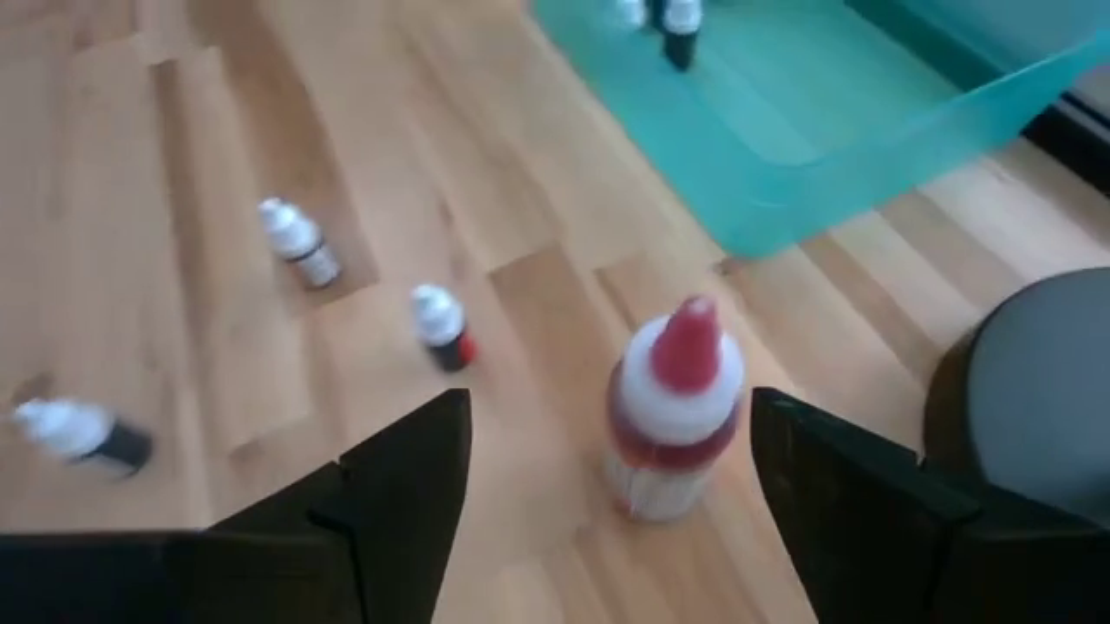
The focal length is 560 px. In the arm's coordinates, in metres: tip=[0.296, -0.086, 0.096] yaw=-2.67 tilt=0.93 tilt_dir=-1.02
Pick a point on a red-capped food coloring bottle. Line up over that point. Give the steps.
Red-capped food coloring bottle: at (677, 382)
Where the gripper would land: (620, 467)
Error right in the picture ~ 0.013 m
Error up in the picture ~ 0.009 m
Picture right, in the arm's axes = (cos(yaw), sin(yaw)) = (cos(-2.67), sin(-2.67)) = (-0.891, -0.454)
Picture up, in the arm's axes = (-sin(yaw), cos(yaw)) = (0.454, -0.891)
Move = error right * picture right + error up * picture up = 0.013 * (-0.891, -0.454) + 0.009 * (0.454, -0.891) = (-0.007, -0.014) m
Target = tip + move = (0.296, -0.086) + (-0.007, -0.014) = (0.289, -0.100) m
Length of the move = sqrt((-0.007)**2 + (-0.014)**2) = 0.016 m
Already lined up (within 0.02 m)? 0.016 < 0.02, so yes
